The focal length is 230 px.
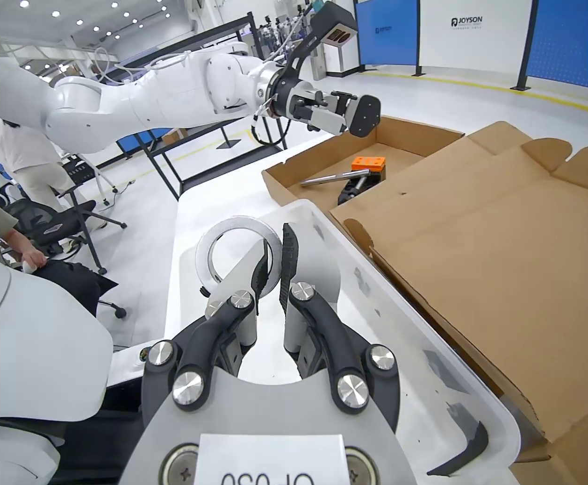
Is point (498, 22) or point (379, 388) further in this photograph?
point (498, 22)

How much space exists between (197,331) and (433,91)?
11.079 ft

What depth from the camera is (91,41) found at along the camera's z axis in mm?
3752

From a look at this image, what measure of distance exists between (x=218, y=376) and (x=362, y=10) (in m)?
4.65

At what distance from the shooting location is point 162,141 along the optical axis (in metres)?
2.05

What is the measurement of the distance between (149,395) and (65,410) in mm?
376

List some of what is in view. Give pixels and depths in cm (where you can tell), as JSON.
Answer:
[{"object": "silver metal ring", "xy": [236, 257]}, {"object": "clear plastic tray", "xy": [413, 351]}, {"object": "metal rod", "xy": [334, 177], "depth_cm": 47.9}]

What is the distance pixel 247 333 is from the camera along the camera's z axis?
0.287 ft

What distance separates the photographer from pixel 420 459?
18.3 centimetres

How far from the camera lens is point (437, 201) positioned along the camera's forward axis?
0.33 m

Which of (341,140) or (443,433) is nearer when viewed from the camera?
(443,433)

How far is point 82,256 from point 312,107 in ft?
9.41

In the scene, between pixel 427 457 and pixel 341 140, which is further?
pixel 341 140

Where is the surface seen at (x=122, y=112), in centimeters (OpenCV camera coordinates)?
(-31.1, -23.2, 37.3)

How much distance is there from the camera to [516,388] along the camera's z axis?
159mm

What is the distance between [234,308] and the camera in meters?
0.08

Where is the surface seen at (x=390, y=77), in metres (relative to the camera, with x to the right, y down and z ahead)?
(1.411, -2.422, 3.249)

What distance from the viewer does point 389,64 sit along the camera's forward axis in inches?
125.90
